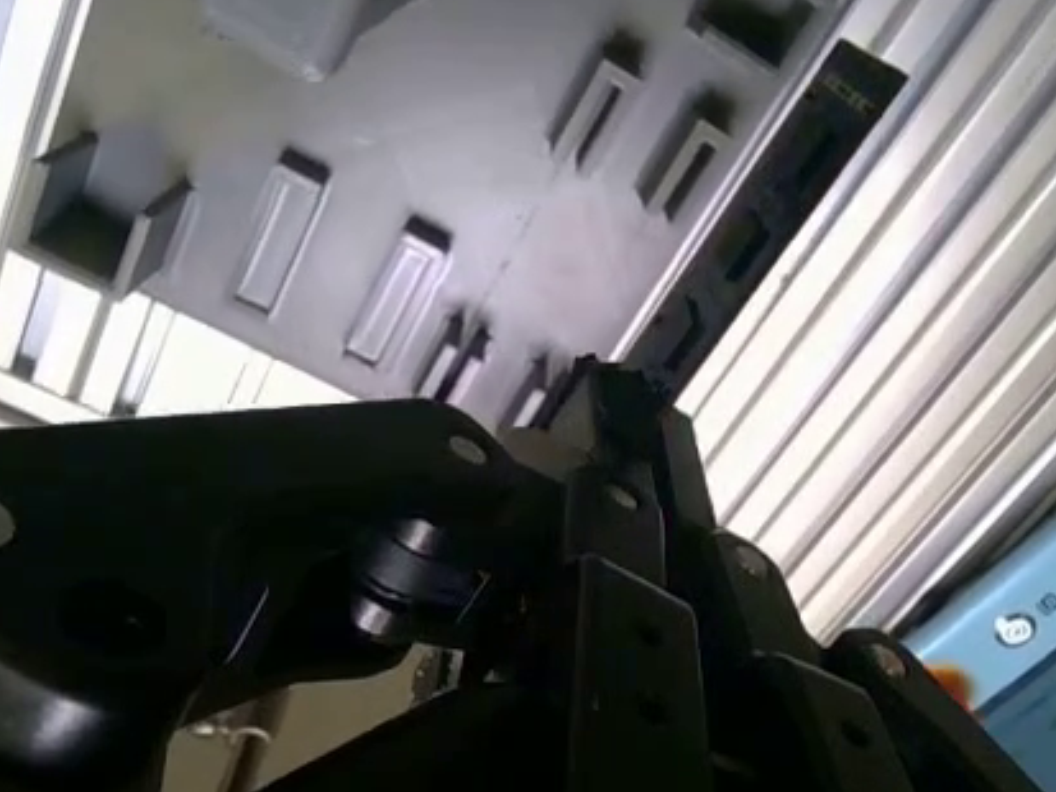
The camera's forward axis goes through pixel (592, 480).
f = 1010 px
I need the 3D location of the ram in the camera's coordinate frame (x forward, y right, z down). What is it in cm?
Answer:
(14.5, 2.7, -4.1)
